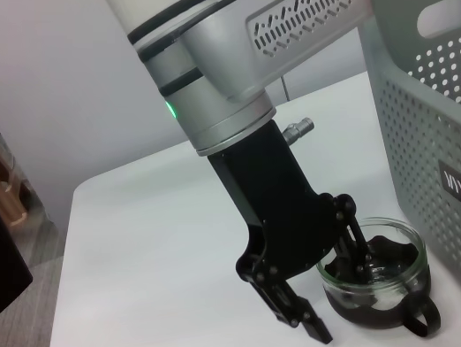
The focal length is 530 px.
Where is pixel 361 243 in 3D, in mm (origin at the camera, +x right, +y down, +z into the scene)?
(89, 48, 363)

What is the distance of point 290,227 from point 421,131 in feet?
0.344

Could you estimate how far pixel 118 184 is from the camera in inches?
28.06

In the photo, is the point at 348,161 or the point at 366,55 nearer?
the point at 366,55

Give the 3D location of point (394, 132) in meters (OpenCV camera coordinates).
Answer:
(0.119, -0.030, 0.388)

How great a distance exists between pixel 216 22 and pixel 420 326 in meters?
0.237

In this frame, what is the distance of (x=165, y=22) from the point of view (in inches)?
10.74

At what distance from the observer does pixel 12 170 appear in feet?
8.712

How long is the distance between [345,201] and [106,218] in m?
0.379

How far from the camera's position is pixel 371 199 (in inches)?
19.55

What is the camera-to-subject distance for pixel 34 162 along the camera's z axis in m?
0.784

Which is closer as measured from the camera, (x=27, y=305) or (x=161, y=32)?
(x=161, y=32)

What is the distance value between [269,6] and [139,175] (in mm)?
478

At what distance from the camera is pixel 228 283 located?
466 millimetres

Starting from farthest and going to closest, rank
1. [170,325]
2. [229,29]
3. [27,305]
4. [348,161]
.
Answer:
[27,305]
[348,161]
[170,325]
[229,29]

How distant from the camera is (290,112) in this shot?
0.725 meters

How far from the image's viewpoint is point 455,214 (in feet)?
1.083
